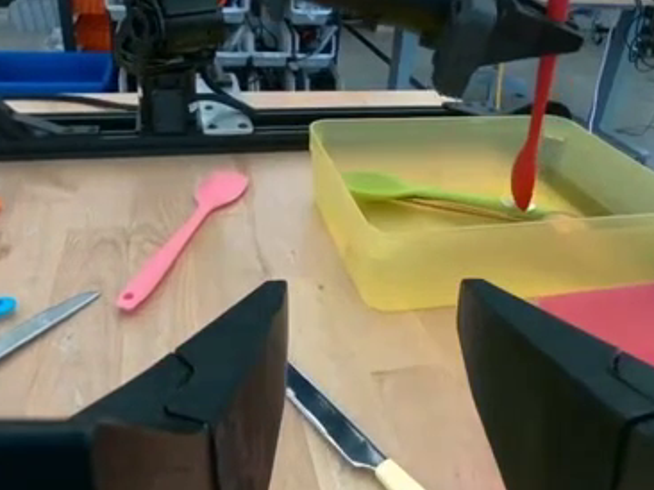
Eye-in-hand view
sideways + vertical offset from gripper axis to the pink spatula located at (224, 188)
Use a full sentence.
Move the gripper 0.094 metres to the left and 0.112 metres down.
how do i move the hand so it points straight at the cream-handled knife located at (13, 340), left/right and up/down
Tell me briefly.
Slide 0.187 metres to the left and 0.136 metres down.
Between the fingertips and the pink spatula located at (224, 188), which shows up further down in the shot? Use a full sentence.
In the shot, the fingertips appear further down.
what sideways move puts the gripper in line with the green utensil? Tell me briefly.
Should be 0.038 metres to the right.
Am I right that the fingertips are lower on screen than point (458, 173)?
Yes.
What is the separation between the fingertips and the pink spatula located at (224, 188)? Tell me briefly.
That's about 0.411 metres.
